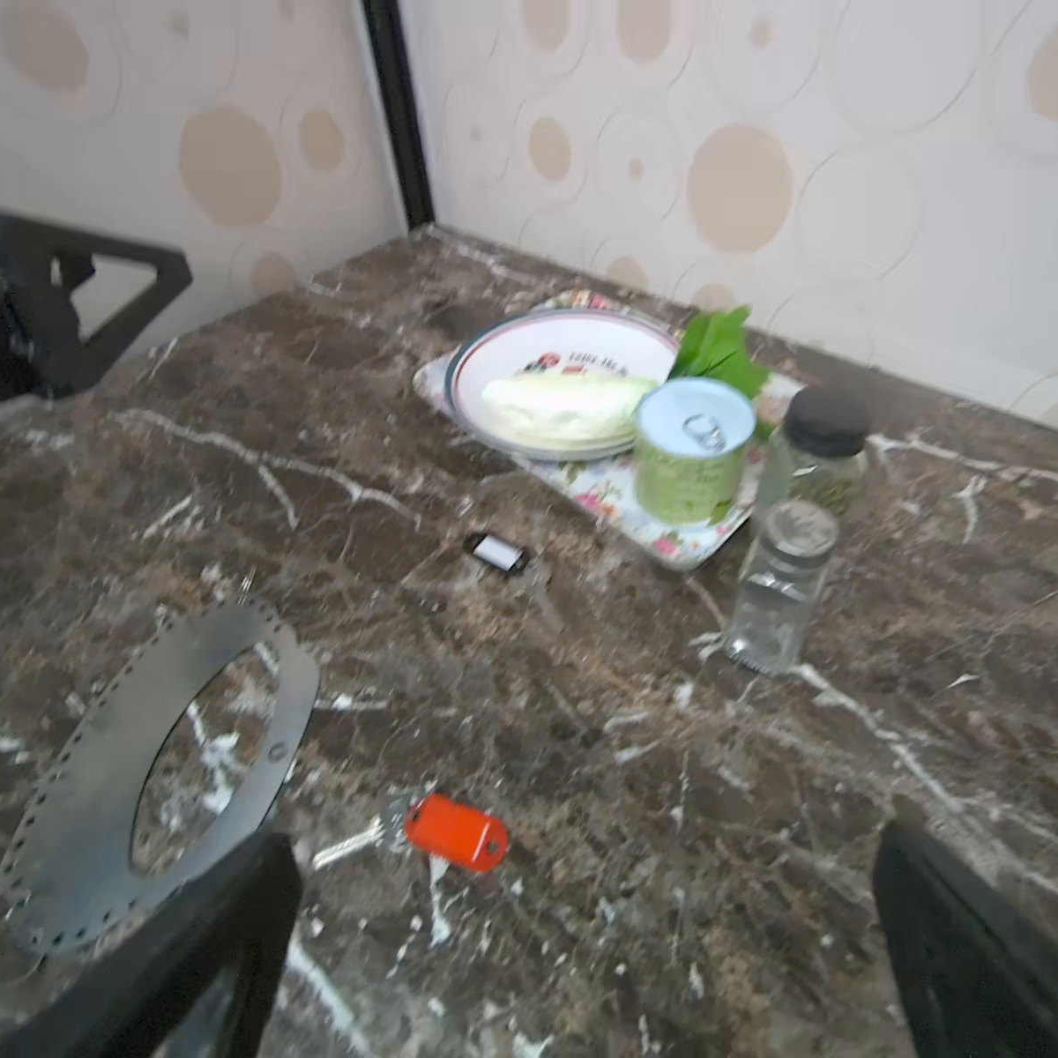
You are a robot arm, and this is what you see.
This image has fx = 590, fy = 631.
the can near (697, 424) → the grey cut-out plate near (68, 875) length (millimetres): 379
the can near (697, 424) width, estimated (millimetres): 66
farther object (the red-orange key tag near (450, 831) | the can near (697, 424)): can
